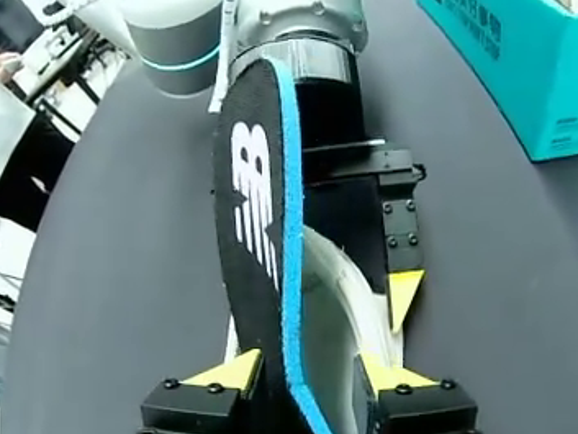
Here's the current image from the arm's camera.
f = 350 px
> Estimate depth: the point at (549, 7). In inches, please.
5.3 in
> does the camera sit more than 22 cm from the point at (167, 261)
yes
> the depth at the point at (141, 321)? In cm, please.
28.6 cm
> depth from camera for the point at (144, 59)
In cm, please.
29.6 cm
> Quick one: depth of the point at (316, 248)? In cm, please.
15.7 cm
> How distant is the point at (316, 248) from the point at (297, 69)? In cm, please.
8.1 cm
